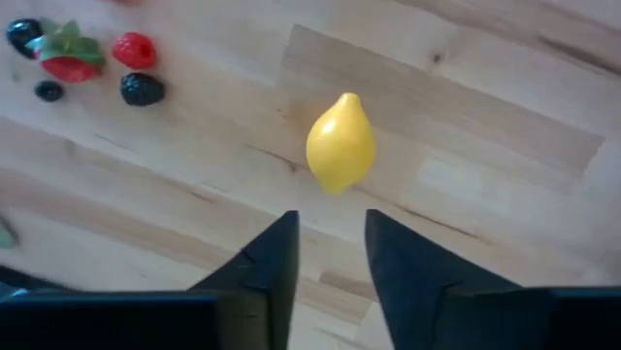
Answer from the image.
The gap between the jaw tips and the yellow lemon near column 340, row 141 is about 0.09 m.
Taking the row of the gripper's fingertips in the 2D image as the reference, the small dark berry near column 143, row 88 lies above it.
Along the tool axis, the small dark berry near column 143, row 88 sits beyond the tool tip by 0.12 m.
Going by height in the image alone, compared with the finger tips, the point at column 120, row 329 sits lower.
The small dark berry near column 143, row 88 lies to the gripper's left.
